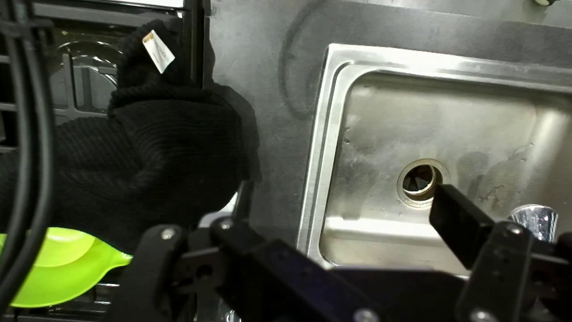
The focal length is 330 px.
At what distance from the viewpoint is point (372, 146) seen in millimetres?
684

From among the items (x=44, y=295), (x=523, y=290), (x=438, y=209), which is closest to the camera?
(x=523, y=290)

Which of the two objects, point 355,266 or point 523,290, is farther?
point 355,266

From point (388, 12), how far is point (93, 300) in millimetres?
631

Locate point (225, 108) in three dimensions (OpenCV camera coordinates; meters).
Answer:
(-0.082, -0.071, 0.441)

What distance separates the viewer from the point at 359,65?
1.641 feet

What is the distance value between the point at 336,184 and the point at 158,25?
46.3 centimetres

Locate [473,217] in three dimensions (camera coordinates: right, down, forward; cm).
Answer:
(7.3, 2.2, 12.9)

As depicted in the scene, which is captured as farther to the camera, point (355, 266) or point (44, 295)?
point (355, 266)

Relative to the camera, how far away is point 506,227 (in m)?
0.117

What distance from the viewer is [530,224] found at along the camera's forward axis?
410 millimetres

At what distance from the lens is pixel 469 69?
50.4 centimetres

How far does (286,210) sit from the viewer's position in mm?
587

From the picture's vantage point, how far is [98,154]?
32.5 centimetres

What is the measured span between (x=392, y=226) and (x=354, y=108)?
301 millimetres

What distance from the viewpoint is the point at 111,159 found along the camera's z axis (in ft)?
1.074

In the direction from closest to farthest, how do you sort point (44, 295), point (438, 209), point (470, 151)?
point (438, 209) → point (44, 295) → point (470, 151)

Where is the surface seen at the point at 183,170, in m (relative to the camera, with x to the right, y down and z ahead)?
(-0.110, 0.010, 0.351)

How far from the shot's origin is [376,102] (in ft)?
2.103

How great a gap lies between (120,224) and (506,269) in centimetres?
34.2

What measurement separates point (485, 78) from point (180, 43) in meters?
0.455

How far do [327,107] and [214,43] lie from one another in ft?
0.650

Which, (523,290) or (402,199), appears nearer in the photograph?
(523,290)
